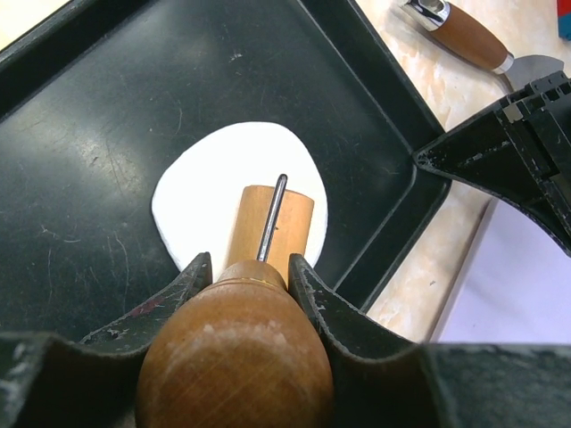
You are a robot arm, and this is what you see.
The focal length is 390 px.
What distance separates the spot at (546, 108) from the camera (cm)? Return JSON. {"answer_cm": 20.4}
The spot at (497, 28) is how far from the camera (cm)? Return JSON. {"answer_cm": 35.7}
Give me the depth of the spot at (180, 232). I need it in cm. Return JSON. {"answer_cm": 22.1}
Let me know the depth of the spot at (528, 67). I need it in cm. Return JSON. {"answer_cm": 37.3}
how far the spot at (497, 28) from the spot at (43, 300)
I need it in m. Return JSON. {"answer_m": 0.414}
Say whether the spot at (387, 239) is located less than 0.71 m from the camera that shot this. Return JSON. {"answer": true}
